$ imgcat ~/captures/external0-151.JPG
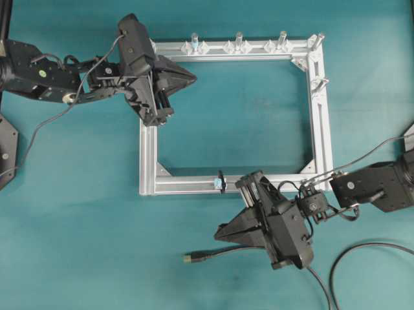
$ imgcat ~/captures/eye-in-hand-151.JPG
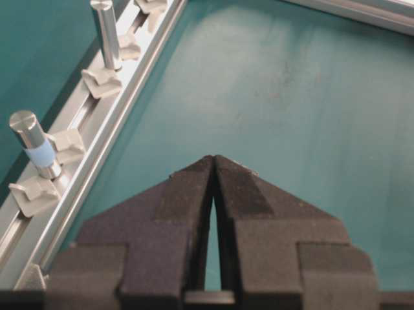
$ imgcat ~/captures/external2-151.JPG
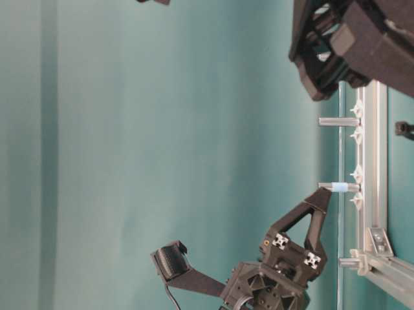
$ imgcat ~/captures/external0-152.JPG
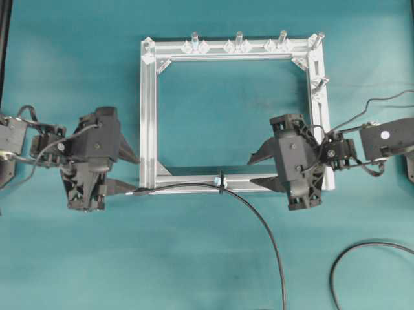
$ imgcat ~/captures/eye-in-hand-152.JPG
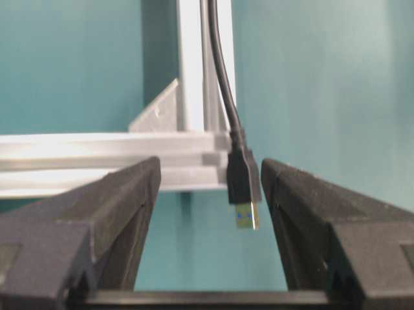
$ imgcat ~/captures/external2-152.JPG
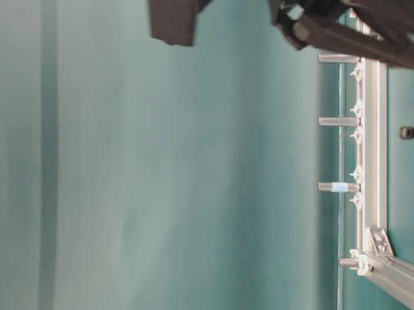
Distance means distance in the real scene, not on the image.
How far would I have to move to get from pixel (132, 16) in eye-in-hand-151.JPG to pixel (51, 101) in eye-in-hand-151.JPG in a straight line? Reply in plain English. Measured point to point, pixel (132, 16) in eye-in-hand-151.JPG and pixel (51, 101) in eye-in-hand-151.JPG are 8.1 cm apart.
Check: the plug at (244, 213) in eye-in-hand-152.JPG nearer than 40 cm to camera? yes
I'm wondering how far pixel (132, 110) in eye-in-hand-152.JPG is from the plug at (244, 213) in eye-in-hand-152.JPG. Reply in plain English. The real-world distance between the plug at (244, 213) in eye-in-hand-152.JPG and pixel (132, 110) in eye-in-hand-152.JPG is approximately 9.5 cm.
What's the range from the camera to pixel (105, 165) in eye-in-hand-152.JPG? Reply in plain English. The distance between the camera and pixel (105, 165) in eye-in-hand-152.JPG comes out to 21.7 cm.
